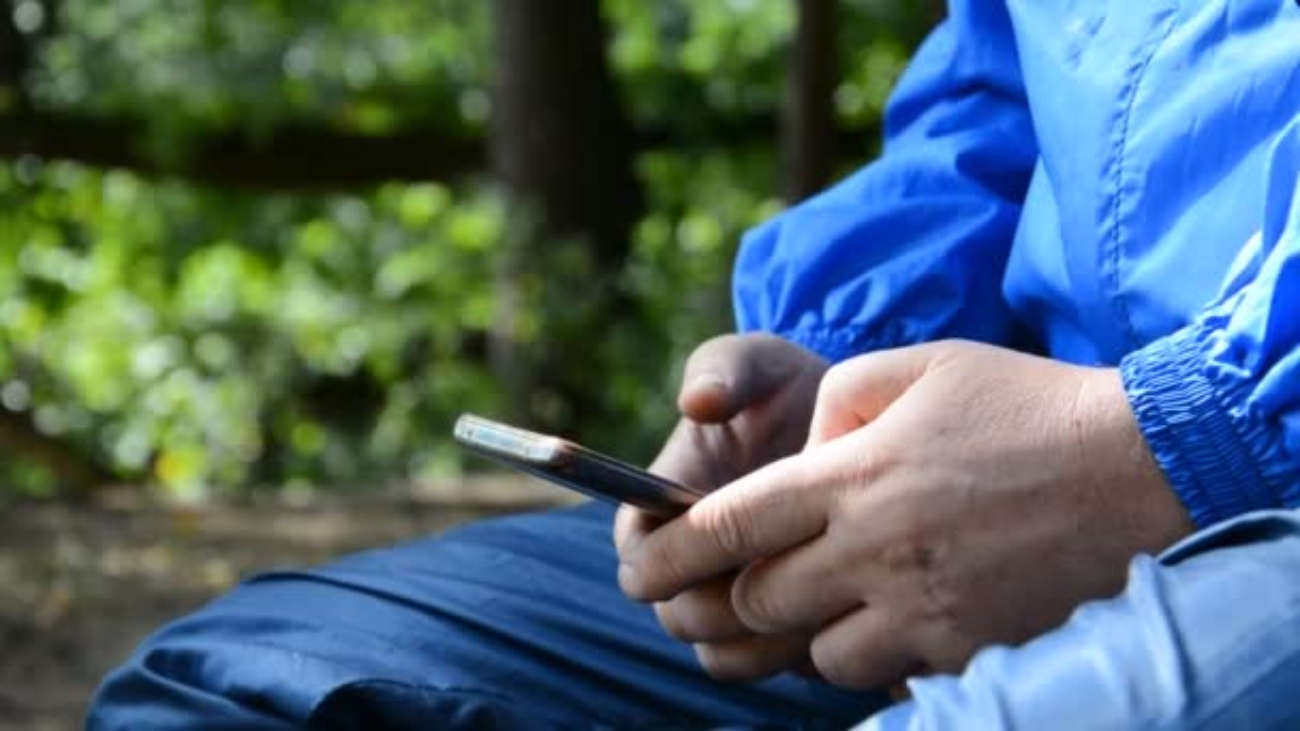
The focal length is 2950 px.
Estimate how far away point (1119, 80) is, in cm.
95.6
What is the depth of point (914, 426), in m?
0.90
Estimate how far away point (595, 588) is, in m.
1.07
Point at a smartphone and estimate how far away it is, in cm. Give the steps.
Location: (574, 467)
Endpoints: (456, 426), (693, 503)
Span in the image = sqrt((693 - 456)^2 + (503 - 426)^2) = 249 px
Actual span: about 7.8 cm
Depth = focal length * actual span / span in the image = 2950 * 7.8 / 249 = 92.4 cm
